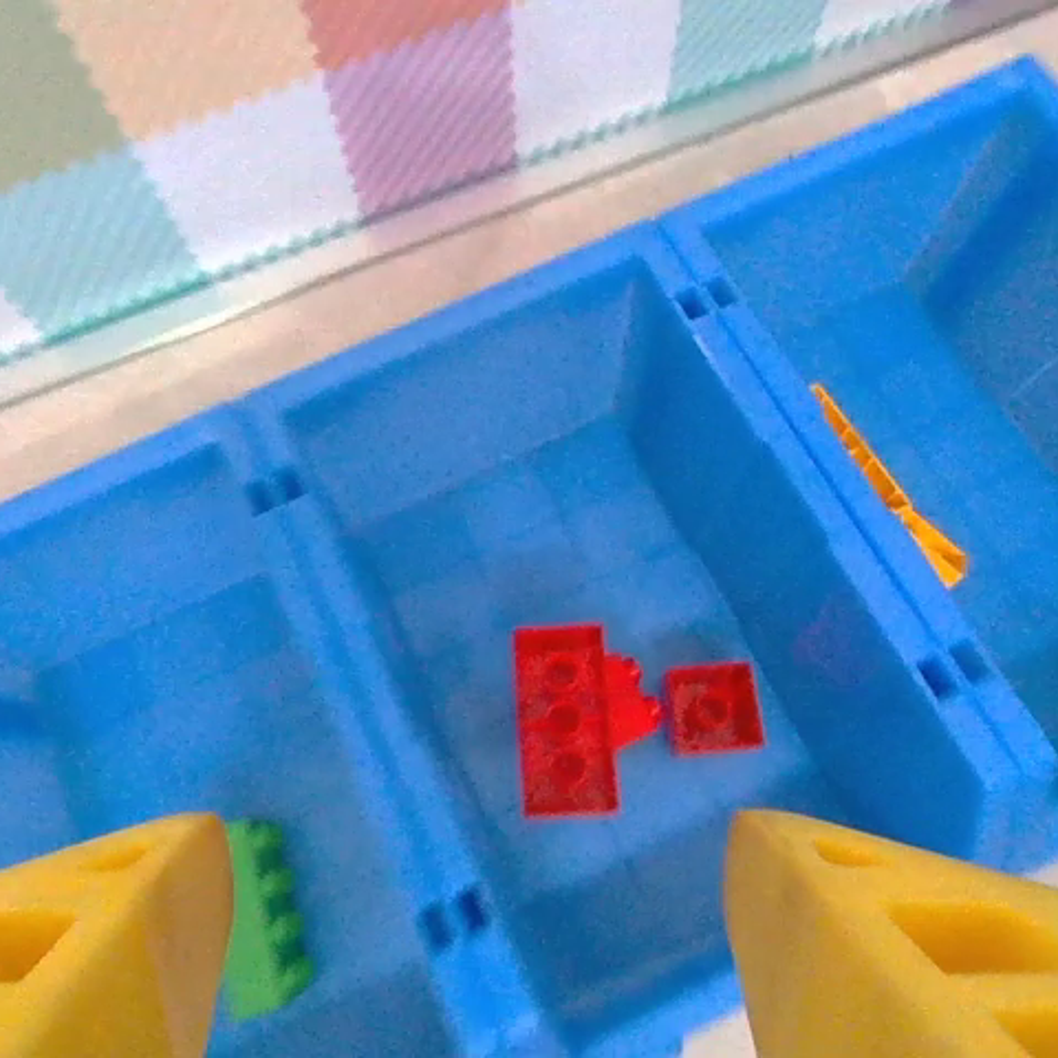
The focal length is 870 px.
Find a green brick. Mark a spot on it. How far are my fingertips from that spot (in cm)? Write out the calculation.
Where the fingertips would meet: at (475, 859), depth ≈ 9.3 cm
Green brick: at (263, 944), depth ≈ 29.7 cm
Forward = object depth - fingertip depth = 29.7 - 9.3 = 20.4 cm
Right of the fingertips ≈ -7.1 cm
Down from the fingertips ≈ 10.7 cm
Distance = √(forward² + right² + down²) = √(20.4² + (-7.1)² + 10.7²) = 24.1 cm
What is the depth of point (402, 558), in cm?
37.3
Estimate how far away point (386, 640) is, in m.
0.29
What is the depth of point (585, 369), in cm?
34.3
